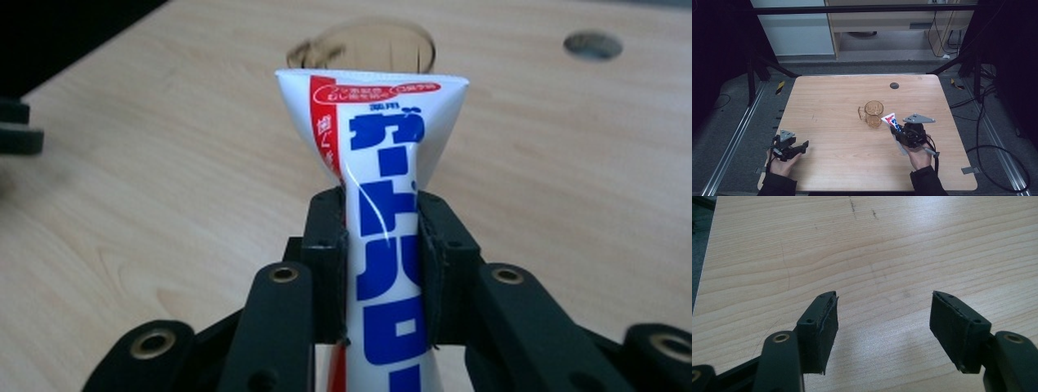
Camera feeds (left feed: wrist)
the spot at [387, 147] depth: 9 centimetres
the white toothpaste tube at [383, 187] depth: 9 centimetres
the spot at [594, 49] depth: 34 centimetres
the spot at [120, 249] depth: 27 centimetres
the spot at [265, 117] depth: 34 centimetres
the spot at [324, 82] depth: 12 centimetres
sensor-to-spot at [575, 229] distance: 23 centimetres
